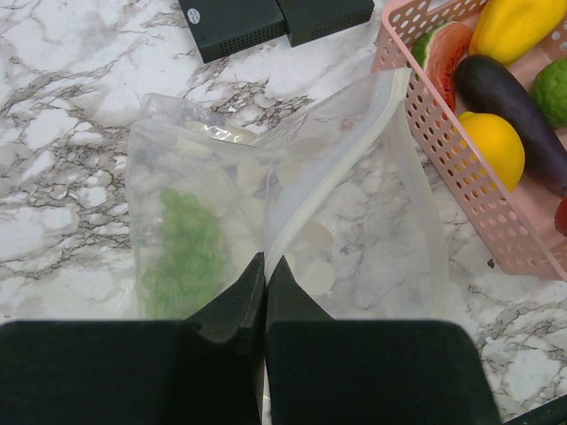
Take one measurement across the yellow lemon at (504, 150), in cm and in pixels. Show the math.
Physical size ≈ 7.0 cm
Edge pixels: (478, 113), (521, 174)
Size in pixels = √((521 - 478)² + (174 - 113)²) = 75 px
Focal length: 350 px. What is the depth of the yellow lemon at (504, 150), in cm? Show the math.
Distance = focal length · physical size / size in pixels = 350 · 7.0 / 75 = 32.7 cm
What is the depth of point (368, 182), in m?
0.371
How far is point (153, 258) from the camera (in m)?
0.351
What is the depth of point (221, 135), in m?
0.376
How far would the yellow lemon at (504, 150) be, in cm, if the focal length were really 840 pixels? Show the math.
Distance = focal length · physical size / size in pixels = 840 · 7.0 / 75 = 78.4 cm
